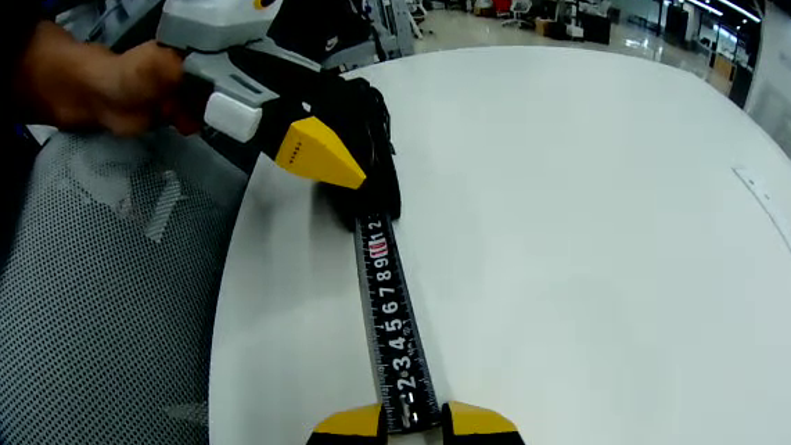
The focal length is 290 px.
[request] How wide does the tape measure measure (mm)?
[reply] ~23 millimeters.
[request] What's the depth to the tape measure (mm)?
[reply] ~114 millimeters.
